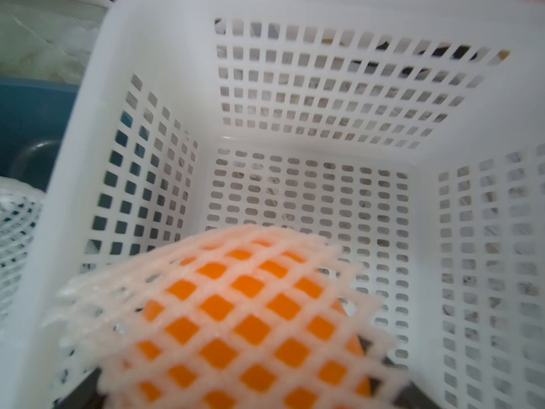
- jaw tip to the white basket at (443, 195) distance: 18.5 centimeters
